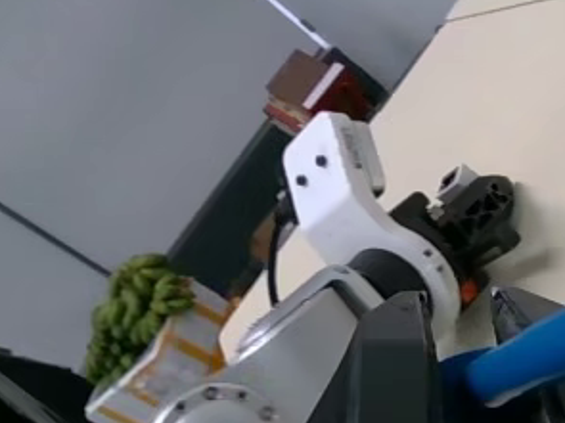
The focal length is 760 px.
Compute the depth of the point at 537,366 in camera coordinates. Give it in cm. 6.2 cm
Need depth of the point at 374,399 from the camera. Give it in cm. 6.8 cm
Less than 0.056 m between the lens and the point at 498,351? nope
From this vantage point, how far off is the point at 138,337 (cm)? 143.3 cm
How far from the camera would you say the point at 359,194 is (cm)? 33.4 cm
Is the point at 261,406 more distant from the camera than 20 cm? yep
